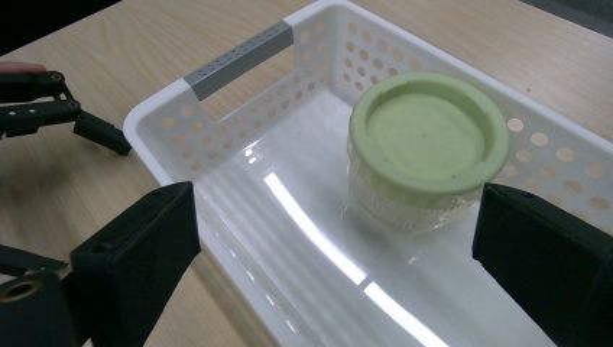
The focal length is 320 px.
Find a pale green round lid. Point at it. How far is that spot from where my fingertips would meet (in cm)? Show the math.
Where the fingertips would meet: pixel (330, 191), depth ≈ 11.2 cm
Pale green round lid: pixel (428, 133), depth ≈ 16.9 cm
Ahead = object depth − fingertip depth = 16.9 − 11.2 = 5.7 cm
Right of the fingertips ≈ 5.7 cm
Down from the fingertips ≈ -2.8 cm
Straight-line distance = √(ahead² + right² + down²) = √(5.7² + 5.7² + (-2.8)²) = 8.5 cm
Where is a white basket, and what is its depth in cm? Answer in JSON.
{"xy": [346, 284], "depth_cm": 19.6}
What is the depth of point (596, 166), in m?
0.157
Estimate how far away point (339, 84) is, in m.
0.273
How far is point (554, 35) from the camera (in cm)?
30.6
